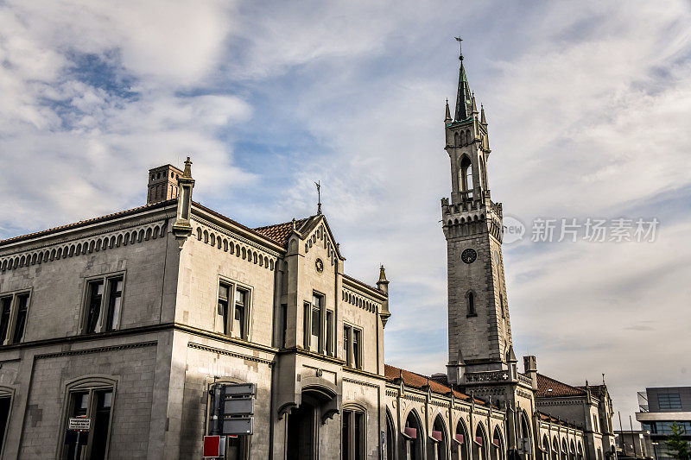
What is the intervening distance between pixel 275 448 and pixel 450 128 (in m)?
60.6

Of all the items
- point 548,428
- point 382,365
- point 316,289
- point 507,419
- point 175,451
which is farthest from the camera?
point 548,428

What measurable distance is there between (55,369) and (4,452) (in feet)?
11.7

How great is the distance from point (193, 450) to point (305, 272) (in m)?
9.76

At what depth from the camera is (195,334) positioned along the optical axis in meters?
23.0

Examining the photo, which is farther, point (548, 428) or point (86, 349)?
point (548, 428)

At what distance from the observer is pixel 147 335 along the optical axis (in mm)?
22500

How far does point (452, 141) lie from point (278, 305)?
182 feet

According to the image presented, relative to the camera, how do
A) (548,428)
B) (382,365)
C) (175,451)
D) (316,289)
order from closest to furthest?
(175,451)
(316,289)
(382,365)
(548,428)

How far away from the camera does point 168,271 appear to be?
23141 mm

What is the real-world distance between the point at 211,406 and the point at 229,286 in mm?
4955

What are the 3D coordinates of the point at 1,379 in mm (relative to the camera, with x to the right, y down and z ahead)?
(-14211, 6170, 25766)

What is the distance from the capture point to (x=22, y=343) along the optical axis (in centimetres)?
2548

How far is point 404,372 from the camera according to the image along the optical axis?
5238 cm

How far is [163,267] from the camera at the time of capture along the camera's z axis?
23.3 meters

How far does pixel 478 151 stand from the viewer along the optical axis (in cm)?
7600

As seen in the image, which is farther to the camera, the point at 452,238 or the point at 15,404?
the point at 452,238

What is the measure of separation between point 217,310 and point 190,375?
3.09 m

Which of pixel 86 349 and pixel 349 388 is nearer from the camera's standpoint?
pixel 86 349

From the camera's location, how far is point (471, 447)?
50031mm

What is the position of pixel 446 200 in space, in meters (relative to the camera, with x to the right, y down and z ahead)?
(12.33, -3.57, 75.81)

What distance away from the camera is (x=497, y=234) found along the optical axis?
73.8m

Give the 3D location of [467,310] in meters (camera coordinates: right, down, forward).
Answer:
(13.64, 8.96, 69.62)
